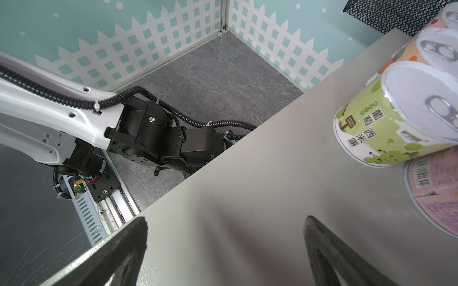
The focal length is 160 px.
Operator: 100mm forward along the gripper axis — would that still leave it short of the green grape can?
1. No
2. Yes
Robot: 1
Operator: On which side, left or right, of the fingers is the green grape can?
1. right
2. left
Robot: 1
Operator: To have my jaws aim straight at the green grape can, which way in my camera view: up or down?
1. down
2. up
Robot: 2
